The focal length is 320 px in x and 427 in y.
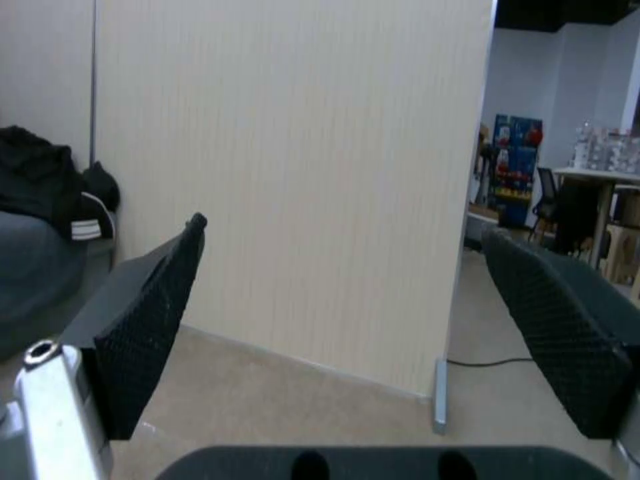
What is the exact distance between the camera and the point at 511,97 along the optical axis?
6.101 meters

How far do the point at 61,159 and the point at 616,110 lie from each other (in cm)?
752.3

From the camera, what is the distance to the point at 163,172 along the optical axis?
3.707ft

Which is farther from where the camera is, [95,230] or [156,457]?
[95,230]

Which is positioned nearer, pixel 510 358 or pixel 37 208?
pixel 37 208

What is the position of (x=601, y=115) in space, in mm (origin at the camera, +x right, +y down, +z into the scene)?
(4972, -1641, 5727)

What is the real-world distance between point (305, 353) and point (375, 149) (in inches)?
21.35

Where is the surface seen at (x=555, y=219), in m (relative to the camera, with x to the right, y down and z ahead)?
(2.825, -0.179, 3.902)

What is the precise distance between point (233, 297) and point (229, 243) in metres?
0.141

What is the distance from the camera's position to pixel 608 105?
18.550 ft

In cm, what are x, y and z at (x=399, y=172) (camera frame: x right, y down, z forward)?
(23.0, -14.8, 96.8)

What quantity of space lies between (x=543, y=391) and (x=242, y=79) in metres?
1.314

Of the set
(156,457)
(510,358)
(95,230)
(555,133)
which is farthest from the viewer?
(555,133)

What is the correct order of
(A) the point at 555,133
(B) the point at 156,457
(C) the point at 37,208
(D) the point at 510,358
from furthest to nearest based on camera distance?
1. (A) the point at 555,133
2. (D) the point at 510,358
3. (C) the point at 37,208
4. (B) the point at 156,457

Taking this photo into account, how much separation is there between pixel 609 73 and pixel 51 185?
7758 mm

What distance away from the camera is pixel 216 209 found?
110.3cm

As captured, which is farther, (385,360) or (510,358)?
(510,358)

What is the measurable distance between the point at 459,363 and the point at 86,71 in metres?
1.589

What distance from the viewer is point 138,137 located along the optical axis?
113.6 cm

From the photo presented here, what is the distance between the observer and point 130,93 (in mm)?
1125

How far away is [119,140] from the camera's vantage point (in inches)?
45.40

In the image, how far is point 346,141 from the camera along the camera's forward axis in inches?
39.00

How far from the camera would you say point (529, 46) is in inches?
234.25
